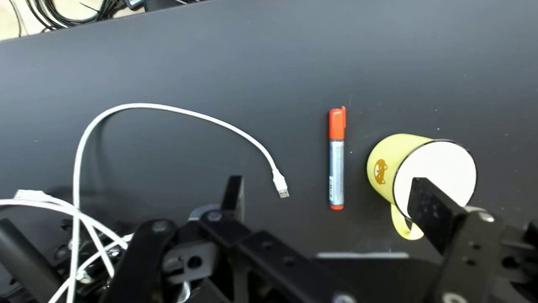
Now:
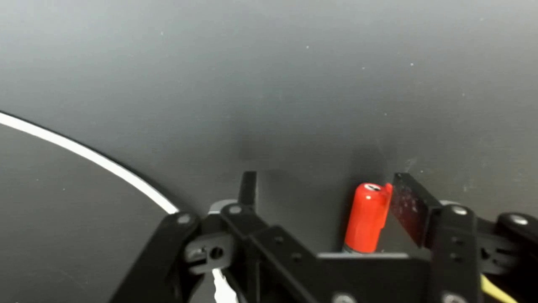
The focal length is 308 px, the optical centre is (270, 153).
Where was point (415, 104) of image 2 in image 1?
[345, 67]
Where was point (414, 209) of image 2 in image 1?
on the gripper
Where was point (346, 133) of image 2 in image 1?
[319, 86]
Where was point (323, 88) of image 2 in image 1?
[305, 68]
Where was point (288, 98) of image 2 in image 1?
[290, 75]
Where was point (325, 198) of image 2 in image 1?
[316, 119]
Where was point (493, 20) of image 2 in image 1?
[367, 27]
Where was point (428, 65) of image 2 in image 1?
[346, 50]
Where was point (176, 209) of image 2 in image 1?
[249, 135]
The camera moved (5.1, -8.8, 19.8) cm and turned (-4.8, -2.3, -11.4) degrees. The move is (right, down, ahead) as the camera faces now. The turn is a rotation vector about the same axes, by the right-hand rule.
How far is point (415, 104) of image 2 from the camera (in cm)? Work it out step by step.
Same point in image 1: (345, 67)
Lens distortion: small
Corrected for the turn = (345, 67) rotated by (4.8, 2.3, 11.4) degrees = (379, 56)
Parallax in y = 56 - 104 = -48 px
Pixels from centre = 56 - 153 = -97 px
Depth = (focal length × move down - pixels from centre × move ahead) / parallax = (308 × (-8.8) - (-97) × 19.8) / (-48) = (-2710.4 - (-1920.6)) / (-48) = -789.8 / (-48) = 16.5 cm
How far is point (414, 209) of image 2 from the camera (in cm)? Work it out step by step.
Same point in image 1: it moves with the camera, so can't triangulate
Depth ≈ 13.9 cm
